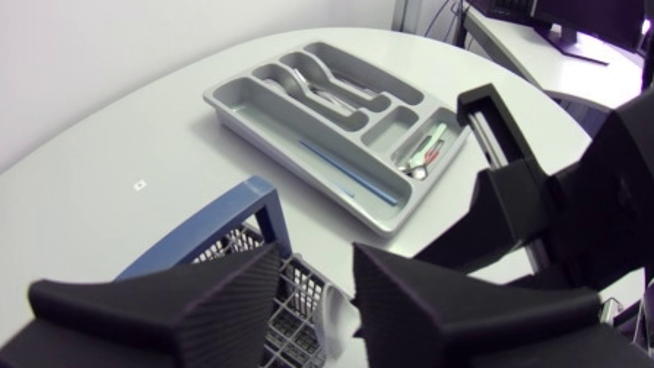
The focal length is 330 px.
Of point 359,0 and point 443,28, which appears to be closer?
point 359,0

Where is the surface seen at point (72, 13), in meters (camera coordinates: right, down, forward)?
(-0.456, -0.296, 0.401)

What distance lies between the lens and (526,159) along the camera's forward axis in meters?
0.113

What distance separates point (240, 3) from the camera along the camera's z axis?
0.678 metres

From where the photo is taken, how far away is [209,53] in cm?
70.2

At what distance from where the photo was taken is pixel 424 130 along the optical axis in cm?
51.5

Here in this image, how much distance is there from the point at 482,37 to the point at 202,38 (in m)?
0.957

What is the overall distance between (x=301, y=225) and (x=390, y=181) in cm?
13.1

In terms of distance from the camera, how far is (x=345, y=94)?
1.882 feet

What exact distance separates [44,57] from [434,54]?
861 millimetres

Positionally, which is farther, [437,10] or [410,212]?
[437,10]

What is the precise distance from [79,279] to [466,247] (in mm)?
431

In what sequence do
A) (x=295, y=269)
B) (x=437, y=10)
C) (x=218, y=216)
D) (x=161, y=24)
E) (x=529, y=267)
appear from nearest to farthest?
(x=218, y=216), (x=295, y=269), (x=529, y=267), (x=161, y=24), (x=437, y=10)

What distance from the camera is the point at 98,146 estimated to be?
475 mm

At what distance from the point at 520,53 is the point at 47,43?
1.200m

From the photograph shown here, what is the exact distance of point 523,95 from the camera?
25.94 inches

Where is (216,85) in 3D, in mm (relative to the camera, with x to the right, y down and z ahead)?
(-179, -158, 498)

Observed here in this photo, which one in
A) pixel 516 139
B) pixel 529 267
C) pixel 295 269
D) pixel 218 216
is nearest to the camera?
pixel 516 139

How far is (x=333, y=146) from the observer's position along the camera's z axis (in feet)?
1.554

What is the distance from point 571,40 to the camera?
97.7 centimetres

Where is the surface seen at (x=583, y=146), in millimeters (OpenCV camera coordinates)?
(552, -70, 553)

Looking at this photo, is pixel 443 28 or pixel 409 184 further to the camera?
pixel 443 28

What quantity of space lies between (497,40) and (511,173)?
104.0 cm
